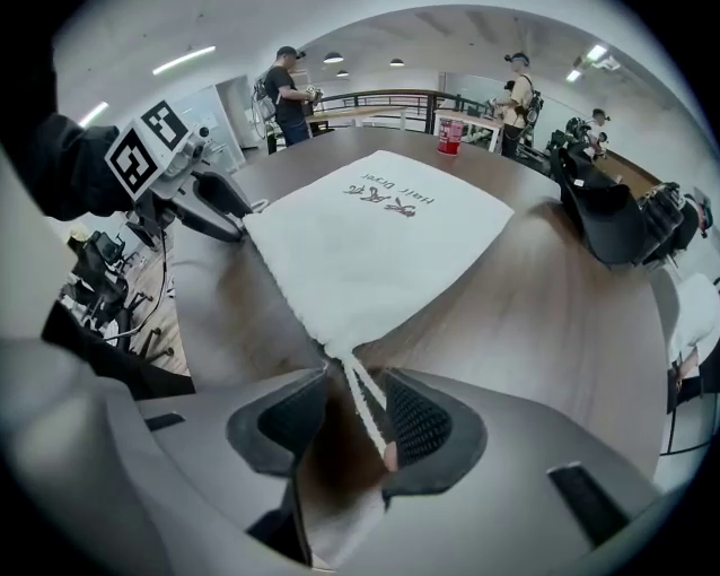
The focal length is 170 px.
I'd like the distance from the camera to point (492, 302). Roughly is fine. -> 5 in
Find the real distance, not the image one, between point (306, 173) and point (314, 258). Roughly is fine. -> 10 in
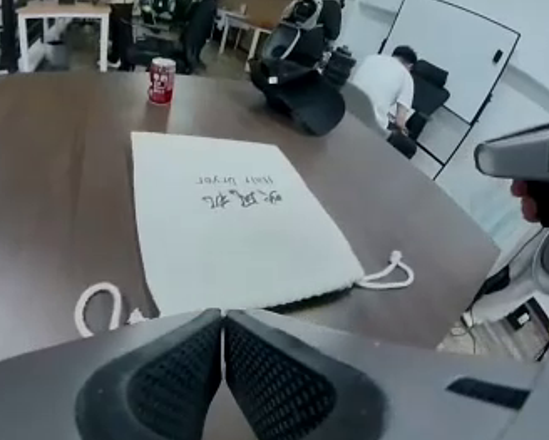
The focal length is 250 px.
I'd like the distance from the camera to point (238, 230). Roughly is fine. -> 11 in
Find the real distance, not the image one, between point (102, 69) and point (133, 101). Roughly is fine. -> 81 in
